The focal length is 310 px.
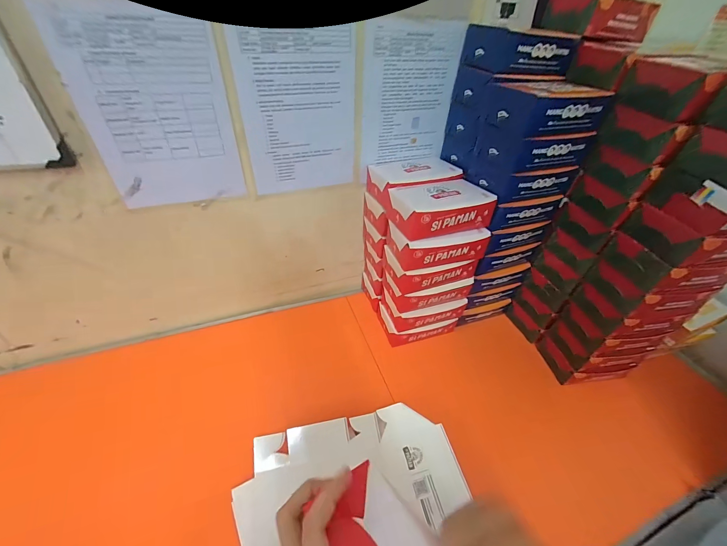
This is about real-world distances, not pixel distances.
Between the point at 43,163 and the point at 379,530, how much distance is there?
651 mm

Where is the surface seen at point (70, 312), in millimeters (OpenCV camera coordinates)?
(-621, 84, 650)

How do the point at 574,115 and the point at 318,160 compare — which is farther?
the point at 318,160

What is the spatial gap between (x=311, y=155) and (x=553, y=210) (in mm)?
519

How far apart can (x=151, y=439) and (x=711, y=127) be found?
3.939 ft

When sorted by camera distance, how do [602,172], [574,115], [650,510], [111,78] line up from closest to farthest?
[111,78], [574,115], [602,172], [650,510]

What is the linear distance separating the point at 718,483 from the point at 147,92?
117.4cm

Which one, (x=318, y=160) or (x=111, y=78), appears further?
(x=318, y=160)

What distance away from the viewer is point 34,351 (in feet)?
2.172

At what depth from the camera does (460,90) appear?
619 mm

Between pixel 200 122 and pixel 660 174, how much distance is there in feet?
2.483

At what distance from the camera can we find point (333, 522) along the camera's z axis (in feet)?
0.727

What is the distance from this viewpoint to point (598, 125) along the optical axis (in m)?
0.536

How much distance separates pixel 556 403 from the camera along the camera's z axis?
2.367 ft

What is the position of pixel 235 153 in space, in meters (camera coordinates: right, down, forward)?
(-0.237, -0.221, 0.568)

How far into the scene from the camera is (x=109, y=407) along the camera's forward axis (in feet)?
2.258

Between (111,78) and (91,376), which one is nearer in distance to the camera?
(111,78)

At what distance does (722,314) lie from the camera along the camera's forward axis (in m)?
0.602

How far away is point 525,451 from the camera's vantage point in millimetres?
747

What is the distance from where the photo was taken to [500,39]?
51.8 centimetres

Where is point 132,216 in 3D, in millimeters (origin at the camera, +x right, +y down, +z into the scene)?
(-442, -107, 587)

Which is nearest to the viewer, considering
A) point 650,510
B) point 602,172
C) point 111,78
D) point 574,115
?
point 111,78

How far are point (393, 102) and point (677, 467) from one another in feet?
2.928
